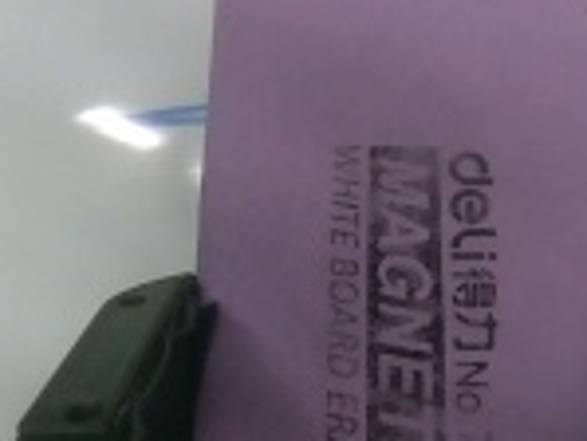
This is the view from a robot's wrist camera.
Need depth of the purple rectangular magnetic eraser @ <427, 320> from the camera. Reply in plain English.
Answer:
From the viewpoint of this photo, the purple rectangular magnetic eraser @ <427, 320> is 0.086 m away.
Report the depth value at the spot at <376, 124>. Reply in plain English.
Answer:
The depth of the spot at <376, 124> is 0.095 m.
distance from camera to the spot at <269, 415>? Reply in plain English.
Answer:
From where the picture was taken, the spot at <269, 415> is about 0.085 m away.
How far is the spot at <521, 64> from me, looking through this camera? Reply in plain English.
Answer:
As far as I can tell, the spot at <521, 64> is 0.096 m from the camera.
